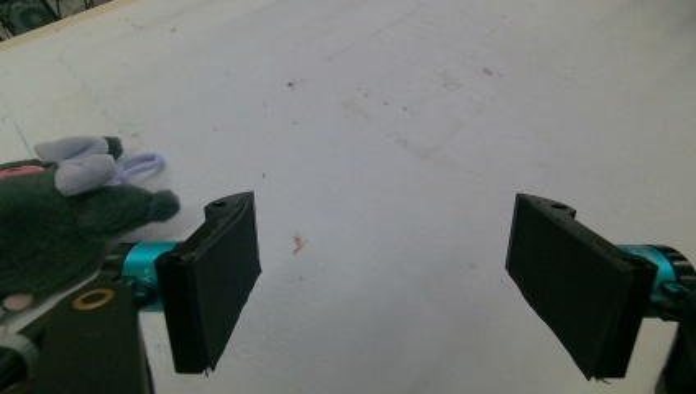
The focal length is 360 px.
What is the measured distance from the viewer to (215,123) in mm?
244

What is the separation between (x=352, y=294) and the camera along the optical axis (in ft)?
0.546

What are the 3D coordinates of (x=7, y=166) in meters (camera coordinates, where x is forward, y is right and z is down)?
(0.164, -0.158, -0.014)

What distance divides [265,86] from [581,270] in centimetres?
24.3

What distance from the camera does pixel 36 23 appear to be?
1255 mm

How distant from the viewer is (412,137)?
8.87 inches

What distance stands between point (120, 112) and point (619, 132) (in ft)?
1.107

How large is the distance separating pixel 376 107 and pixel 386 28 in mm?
104

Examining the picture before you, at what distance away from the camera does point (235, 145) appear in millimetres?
231

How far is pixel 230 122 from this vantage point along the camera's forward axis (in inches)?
9.64

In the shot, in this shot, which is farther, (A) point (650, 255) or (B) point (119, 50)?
(B) point (119, 50)

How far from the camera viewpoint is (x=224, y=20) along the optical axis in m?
0.334

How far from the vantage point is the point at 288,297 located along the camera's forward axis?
167 millimetres

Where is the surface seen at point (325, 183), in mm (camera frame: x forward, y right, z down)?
(207, -13, -8)

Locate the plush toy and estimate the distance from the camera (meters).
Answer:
[58, 207], 0.152 meters

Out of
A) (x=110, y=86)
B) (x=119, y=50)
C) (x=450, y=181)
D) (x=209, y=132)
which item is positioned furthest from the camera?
(x=119, y=50)

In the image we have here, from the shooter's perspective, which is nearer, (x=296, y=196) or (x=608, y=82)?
(x=296, y=196)

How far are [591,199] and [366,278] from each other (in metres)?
0.128
